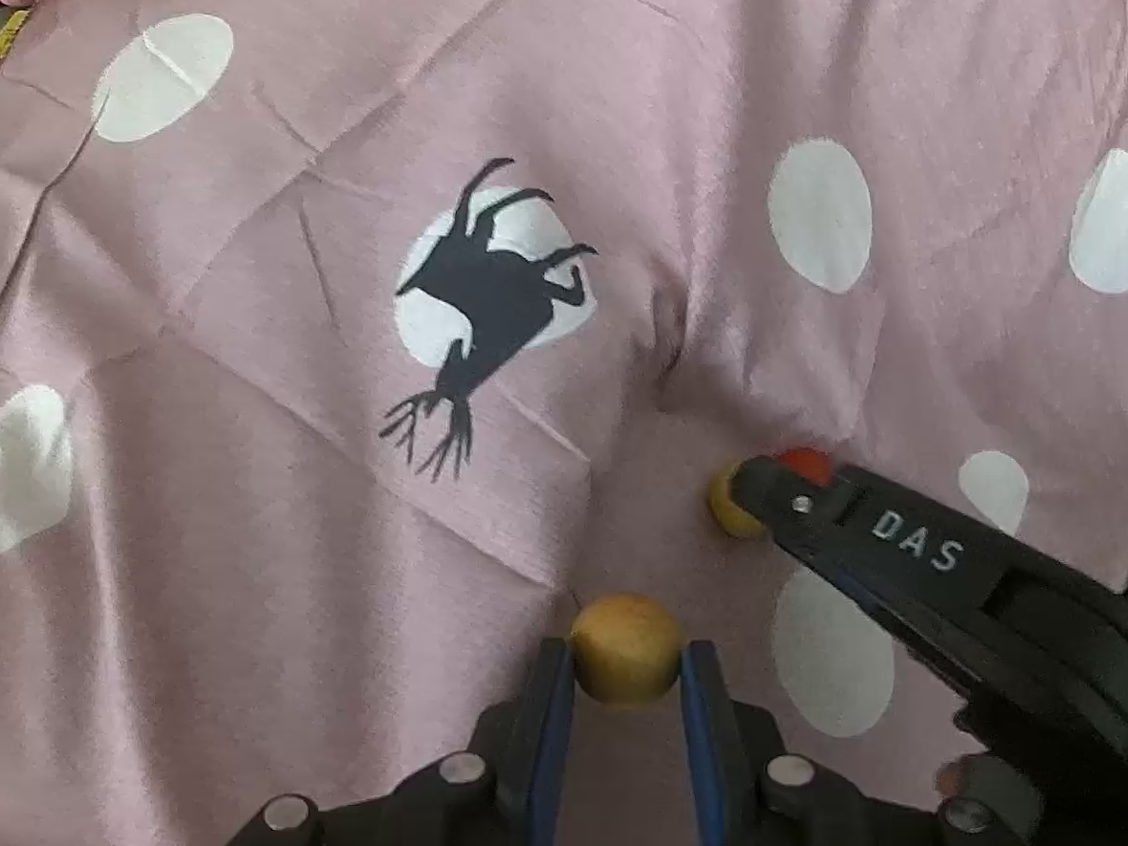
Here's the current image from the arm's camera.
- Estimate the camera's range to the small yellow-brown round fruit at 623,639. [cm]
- 11.3cm
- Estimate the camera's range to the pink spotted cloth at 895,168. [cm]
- 21.6cm
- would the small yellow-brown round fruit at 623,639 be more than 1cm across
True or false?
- True
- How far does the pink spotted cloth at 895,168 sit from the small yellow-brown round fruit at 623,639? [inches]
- 9.5in
